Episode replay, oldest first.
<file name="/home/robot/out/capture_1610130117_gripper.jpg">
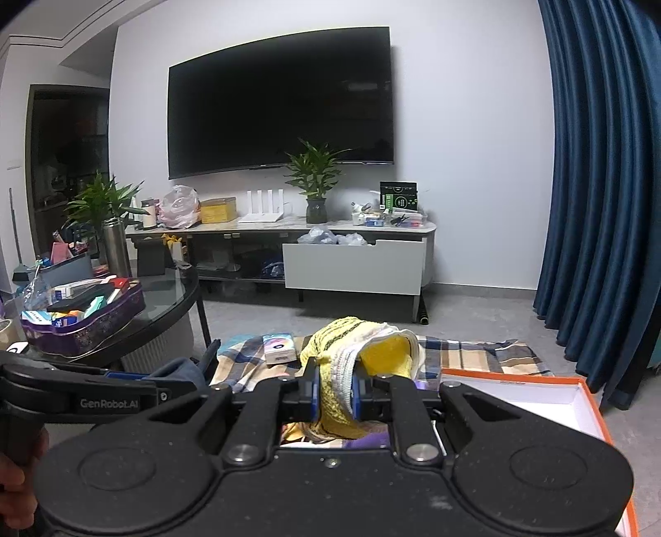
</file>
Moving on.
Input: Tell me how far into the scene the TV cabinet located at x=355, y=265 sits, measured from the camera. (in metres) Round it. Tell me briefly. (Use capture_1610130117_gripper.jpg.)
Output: The TV cabinet located at x=355, y=265 sits about 1.2 m away.
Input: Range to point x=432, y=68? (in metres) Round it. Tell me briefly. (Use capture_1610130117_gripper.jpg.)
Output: The depth is 1.2 m.
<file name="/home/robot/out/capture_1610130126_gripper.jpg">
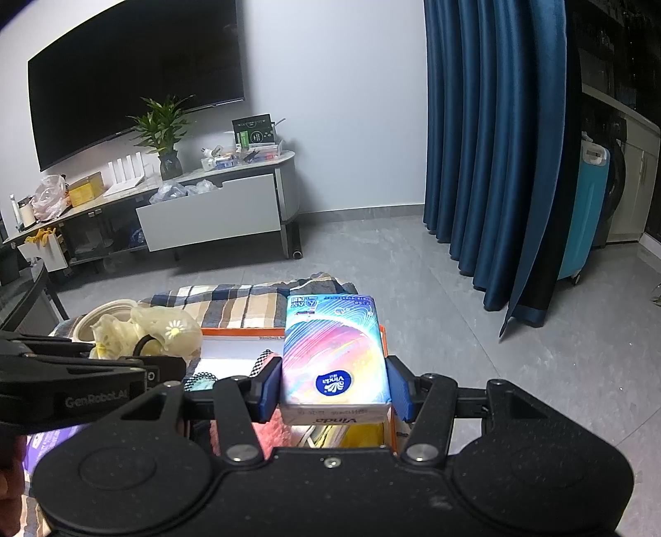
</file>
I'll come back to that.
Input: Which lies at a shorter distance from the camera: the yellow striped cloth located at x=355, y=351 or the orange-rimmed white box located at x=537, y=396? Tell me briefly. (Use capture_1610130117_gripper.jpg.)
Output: The yellow striped cloth.
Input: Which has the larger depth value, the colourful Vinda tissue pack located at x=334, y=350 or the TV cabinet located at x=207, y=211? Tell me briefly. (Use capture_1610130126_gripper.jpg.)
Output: The TV cabinet, I'd say.
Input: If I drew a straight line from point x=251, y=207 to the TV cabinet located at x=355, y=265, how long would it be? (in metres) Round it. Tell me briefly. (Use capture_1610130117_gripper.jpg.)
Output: Around 0.7 m, point to point.
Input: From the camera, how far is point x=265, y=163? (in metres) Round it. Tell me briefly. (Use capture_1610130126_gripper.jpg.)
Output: Somewhere near 1.1 m.
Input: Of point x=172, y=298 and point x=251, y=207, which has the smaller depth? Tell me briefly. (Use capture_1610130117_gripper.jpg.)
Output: Closer: point x=172, y=298
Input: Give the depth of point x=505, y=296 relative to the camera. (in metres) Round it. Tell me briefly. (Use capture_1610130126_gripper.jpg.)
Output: The camera is 0.9 m from point x=505, y=296.
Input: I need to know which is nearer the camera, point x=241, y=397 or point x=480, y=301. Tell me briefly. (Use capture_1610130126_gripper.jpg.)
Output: Point x=241, y=397 is the nearer one.
